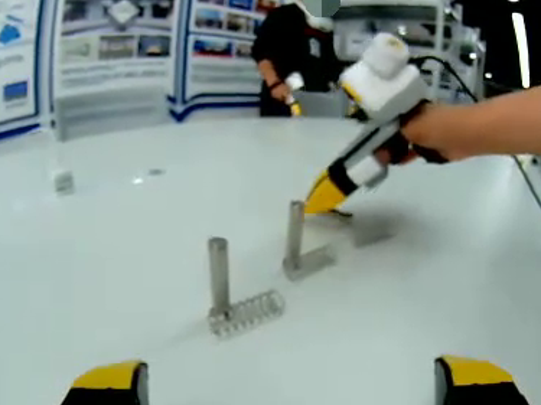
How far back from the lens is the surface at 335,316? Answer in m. 0.20 meters
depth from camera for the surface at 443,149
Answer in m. 0.26 meters
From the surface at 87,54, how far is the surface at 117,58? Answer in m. 0.23 meters
